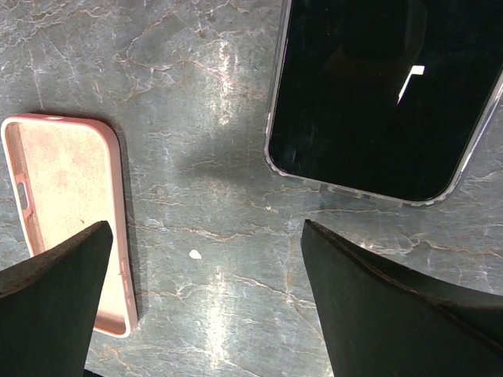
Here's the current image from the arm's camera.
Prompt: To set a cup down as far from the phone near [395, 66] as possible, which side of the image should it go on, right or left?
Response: Left

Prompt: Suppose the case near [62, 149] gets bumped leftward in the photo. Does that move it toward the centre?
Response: No

